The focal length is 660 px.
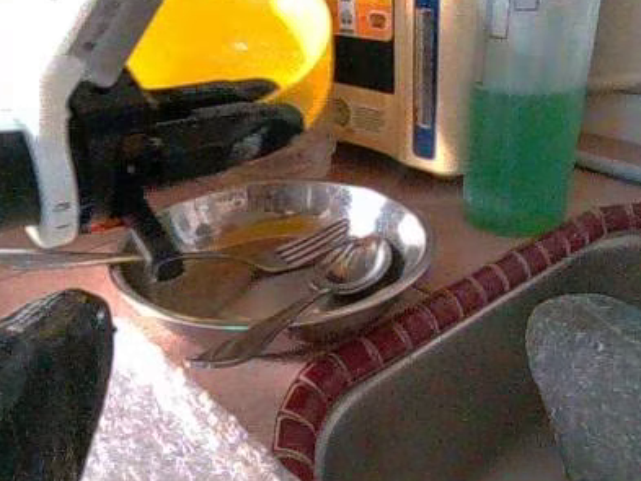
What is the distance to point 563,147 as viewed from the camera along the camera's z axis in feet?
1.192

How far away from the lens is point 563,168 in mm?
370

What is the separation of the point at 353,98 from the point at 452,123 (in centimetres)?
8.4

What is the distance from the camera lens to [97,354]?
0.301 feet

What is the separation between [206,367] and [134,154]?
0.319ft

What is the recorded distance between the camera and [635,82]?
0.480 metres

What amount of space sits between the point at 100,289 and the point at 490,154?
224mm

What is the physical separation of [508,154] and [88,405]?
315 mm

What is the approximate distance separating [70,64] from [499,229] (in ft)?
0.858

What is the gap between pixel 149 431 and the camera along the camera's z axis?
0.228 meters

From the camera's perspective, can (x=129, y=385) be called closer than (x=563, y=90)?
Yes

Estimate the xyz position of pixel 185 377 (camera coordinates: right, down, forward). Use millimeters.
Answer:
(-54, 55, 256)

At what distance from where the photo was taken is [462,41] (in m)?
0.374

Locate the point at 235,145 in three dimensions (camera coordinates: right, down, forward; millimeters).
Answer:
(-35, -38, 266)

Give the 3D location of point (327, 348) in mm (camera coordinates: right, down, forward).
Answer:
(2, 48, 294)

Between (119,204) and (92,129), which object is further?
(119,204)

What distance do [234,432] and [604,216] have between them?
11.04 inches

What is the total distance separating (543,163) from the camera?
364 millimetres

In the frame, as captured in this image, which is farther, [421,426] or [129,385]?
[421,426]

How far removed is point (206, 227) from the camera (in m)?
0.370

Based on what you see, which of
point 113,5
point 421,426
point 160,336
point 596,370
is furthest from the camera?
point 421,426

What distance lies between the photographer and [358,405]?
0.289 metres

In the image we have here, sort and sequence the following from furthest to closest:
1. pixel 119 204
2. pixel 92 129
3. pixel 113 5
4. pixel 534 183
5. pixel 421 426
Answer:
1. pixel 534 183
2. pixel 421 426
3. pixel 119 204
4. pixel 92 129
5. pixel 113 5
